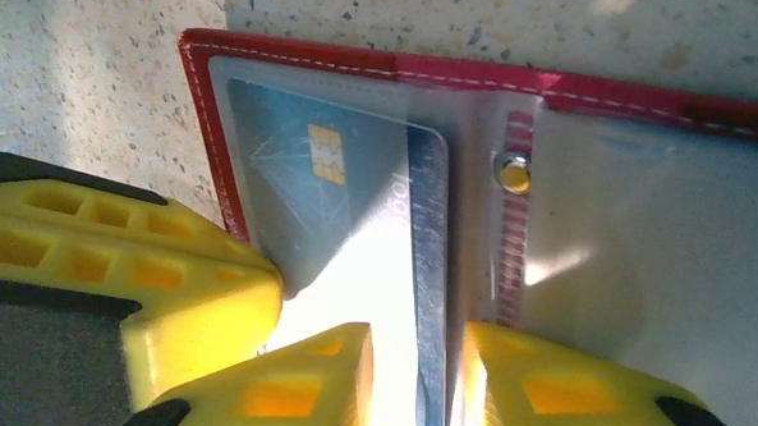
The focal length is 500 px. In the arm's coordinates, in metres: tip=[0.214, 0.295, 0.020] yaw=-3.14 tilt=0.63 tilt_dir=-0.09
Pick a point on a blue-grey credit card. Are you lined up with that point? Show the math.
Blue-grey credit card: at (320, 188)
Where the gripper would land if lowered straight down: (435, 329)
Offset right in the image: about -0.028 m
Offset up in the image: about 0.022 m
Image right, in the arm's axes = (cos(yaw), sin(yaw)) = (cos(-3.14), sin(-3.14)) = (-1.000, -0.002)
Image up, in the arm's axes = (-sin(yaw), cos(yaw)) = (0.002, -1.000)
Move = offset right * image right + offset up * image up = -0.028 * (-1.000, -0.002) + 0.022 * (0.002, -1.000) = (0.028, -0.022) m
Target = tip + move = (0.214, 0.295) + (0.028, -0.022) = (0.242, 0.273) m
Length of the move = sqrt(0.028^2 + (-0.022)^2) = 0.036 m
Lined up (within 0.02 m)? 0.036 >= 0.02, so no
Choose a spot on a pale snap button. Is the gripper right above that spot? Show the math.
Pale snap button: at (515, 175)
Where the gripper would land if lowered straight down: (435, 329)
Offset right in the image: about 0.014 m
Offset up in the image: about 0.036 m
Image right, in the arm's axes = (cos(yaw), sin(yaw)) = (cos(-3.14), sin(-3.14)) = (-1.000, -0.002)
Image up, in the arm's axes = (-sin(yaw), cos(yaw)) = (0.002, -1.000)
Move = offset right * image right + offset up * image up = 0.014 * (-1.000, -0.002) + 0.036 * (0.002, -1.000) = (-0.014, -0.036) m
Target = tip + move = (0.214, 0.295) + (-0.014, -0.036) = (0.200, 0.259) m
Length of the move = sqrt((-0.014)^2 + (-0.036)^2) = 0.039 m
Lined up (within 0.02 m)? 0.039 >= 0.02, so no
